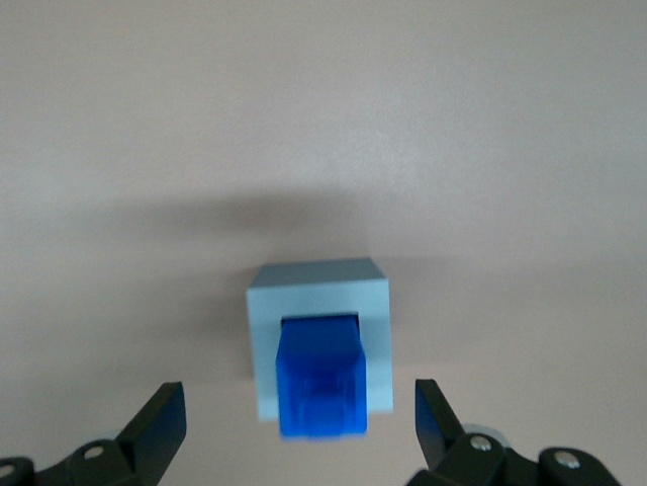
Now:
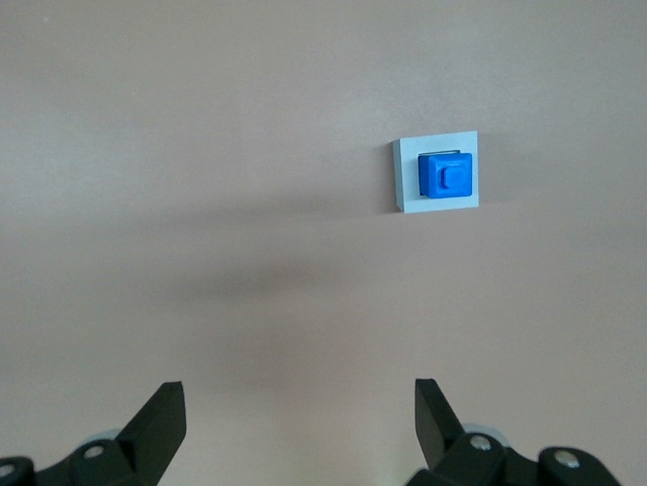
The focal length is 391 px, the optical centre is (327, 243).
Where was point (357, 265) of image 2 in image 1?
[208, 457]
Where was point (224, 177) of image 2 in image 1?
out of view
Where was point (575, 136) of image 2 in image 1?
[547, 264]
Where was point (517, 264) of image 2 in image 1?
hidden
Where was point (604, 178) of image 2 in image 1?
[588, 327]
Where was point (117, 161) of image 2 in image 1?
out of view
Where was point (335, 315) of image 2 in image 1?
out of view
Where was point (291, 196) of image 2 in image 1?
[94, 350]
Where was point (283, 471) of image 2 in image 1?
out of view
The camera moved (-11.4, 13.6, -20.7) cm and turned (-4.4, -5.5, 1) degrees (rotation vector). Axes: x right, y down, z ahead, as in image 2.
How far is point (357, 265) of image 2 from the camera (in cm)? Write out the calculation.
In image 1: (208, 457)
Lens distortion: small
Without the rotation = (208, 457) rotated by (4.4, 5.5, -1) degrees = (255, 417)
Parallax in y = 417 - 265 = 152 px
Pixels from centre = 417 - 243 = 174 px
Depth = (focal length * move down - pixels from centre * move ahead) / parallax = (391 * 13.6 - 174 * (-20.7)) / 152 = (5317.6 - (-3601.8)) / 152 = 8919.4 / 152 = 58.7 cm
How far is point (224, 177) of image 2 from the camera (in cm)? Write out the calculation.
In image 1: out of view, so can't triangulate
Depth by eye ~ 56.2 cm
